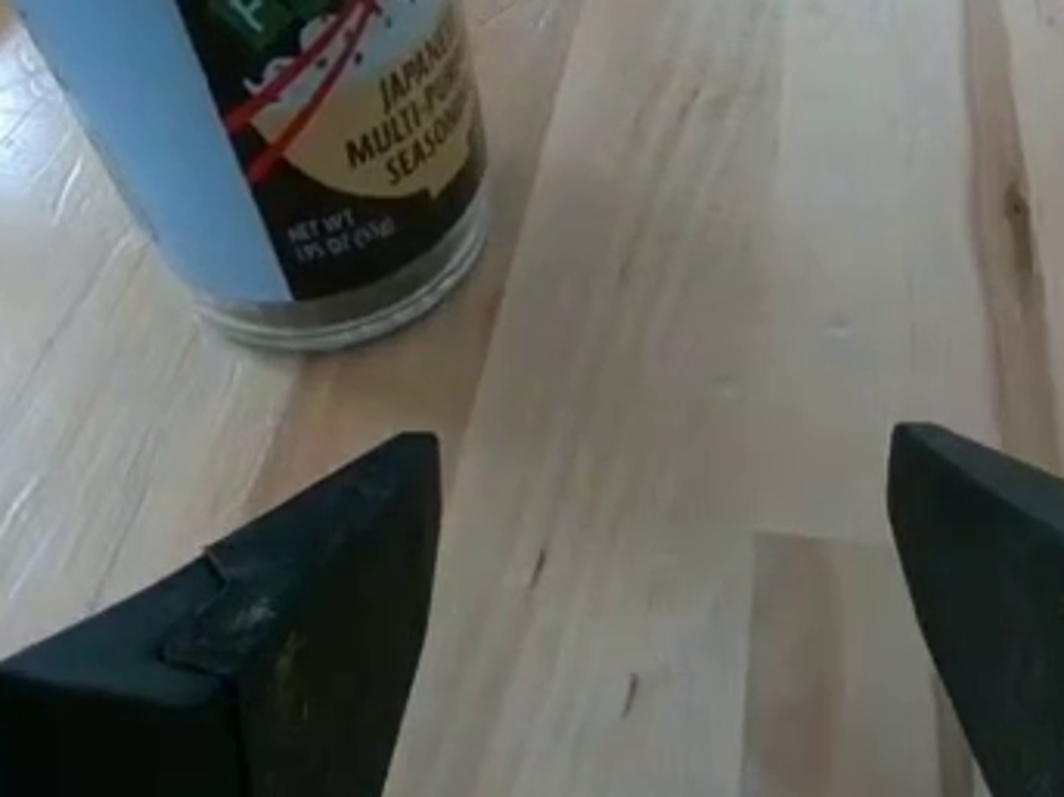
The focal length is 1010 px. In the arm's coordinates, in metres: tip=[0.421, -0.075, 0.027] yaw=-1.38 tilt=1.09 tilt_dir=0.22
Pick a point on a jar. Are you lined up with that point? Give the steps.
Jar: pixel (293, 72)
Where the gripper would land if lowered straight down: (655, 619)
Error right in the image ~ -0.043 m
Error up in the image ~ 0.047 m
Image right, in the arm's axes = (cos(yaw), sin(yaw)) = (cos(-1.38), sin(-1.38)) = (0.190, -0.982)
Image up, in the arm's axes = (-sin(yaw), cos(yaw)) = (0.982, 0.190)
Move = error right * image right + error up * image up = -0.043 * (0.190, -0.982) + 0.047 * (0.982, 0.190) = (0.038, 0.051) m
New position = tip + move = (0.421, -0.075) + (0.038, 0.051) = (0.459, -0.024) m
Length of the move = sqrt(0.038**2 + 0.051**2) = 0.064 m
Lined up (within 0.02 m)? 0.064 >= 0.02, so no
